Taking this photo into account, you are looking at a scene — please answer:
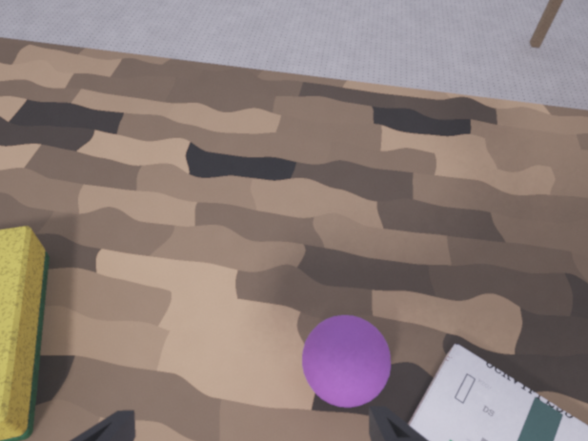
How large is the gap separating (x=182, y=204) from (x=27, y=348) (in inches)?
4.92

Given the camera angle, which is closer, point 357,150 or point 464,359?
point 464,359

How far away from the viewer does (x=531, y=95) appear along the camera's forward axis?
169.1cm

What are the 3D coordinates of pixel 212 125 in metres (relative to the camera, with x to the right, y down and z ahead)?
(-0.064, -0.074, 0.362)

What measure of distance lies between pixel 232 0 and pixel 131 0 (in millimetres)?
433

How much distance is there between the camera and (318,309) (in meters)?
0.265

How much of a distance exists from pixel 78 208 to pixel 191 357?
13.3cm

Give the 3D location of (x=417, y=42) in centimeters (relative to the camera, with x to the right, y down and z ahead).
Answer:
(50.4, -72.4, 188.8)

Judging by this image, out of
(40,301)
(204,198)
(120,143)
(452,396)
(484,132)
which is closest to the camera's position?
(452,396)

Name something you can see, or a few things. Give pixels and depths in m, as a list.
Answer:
- ball (346, 361): 0.204 m

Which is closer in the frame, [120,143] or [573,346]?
[573,346]

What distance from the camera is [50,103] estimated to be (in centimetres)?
37.0

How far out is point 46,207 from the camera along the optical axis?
0.304 metres

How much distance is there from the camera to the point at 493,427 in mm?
214

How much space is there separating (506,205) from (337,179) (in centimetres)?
11.8

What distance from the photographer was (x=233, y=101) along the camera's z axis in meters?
0.382

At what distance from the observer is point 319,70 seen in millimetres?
1731

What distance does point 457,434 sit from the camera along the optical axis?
0.212m
